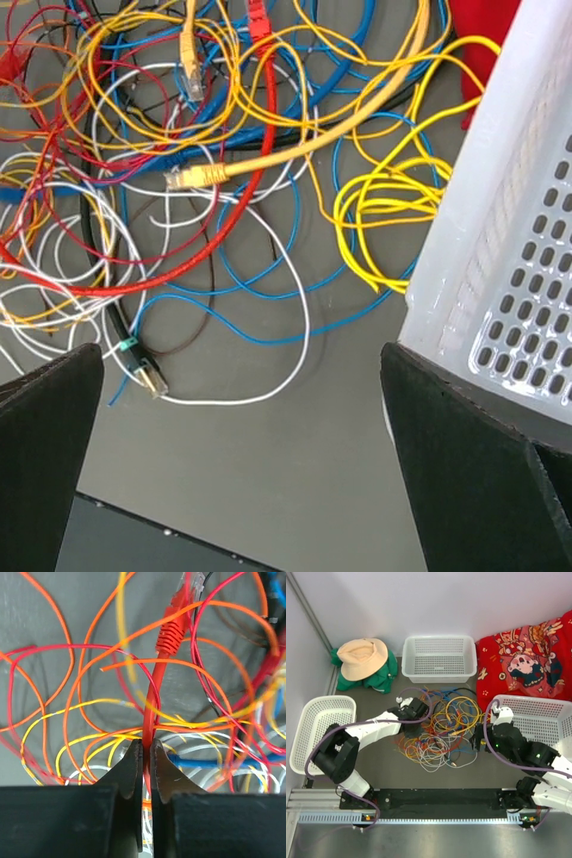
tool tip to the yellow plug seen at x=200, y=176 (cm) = 17.5
